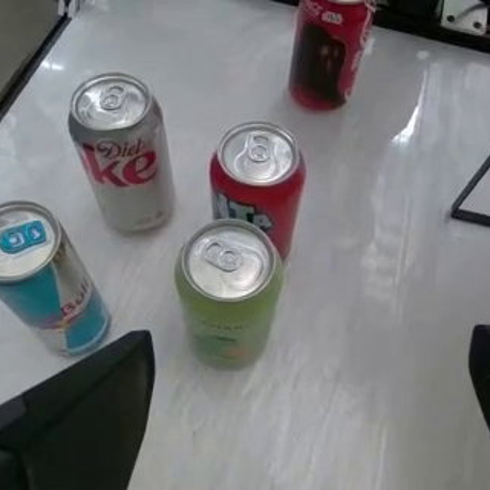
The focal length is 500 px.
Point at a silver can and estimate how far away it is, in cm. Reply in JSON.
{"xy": [121, 146], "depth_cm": 33.6}
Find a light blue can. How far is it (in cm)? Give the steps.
Location: (39, 276)
Endpoints: (11, 309), (74, 246)
Size in the image = √((74 - 11)² + (309 - 246)²) = 89 px
True size ≈ 5.2 cm
Depth = focal length · true size / size in the image = 500 · 5.2 / 89 = 29.2 cm
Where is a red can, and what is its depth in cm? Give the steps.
Location: (259, 182)
Endpoints: (210, 177), (300, 196)
Size in the image = √((300 - 210)² + (196 - 177)²) = 92 px
True size ≈ 6.1 cm
Depth = focal length · true size / size in the image = 500 · 6.1 / 92 = 33.2 cm
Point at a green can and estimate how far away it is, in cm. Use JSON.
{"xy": [228, 291], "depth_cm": 28.3}
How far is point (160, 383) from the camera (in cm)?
38.1
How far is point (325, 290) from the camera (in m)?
0.426
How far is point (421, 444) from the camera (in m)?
0.375
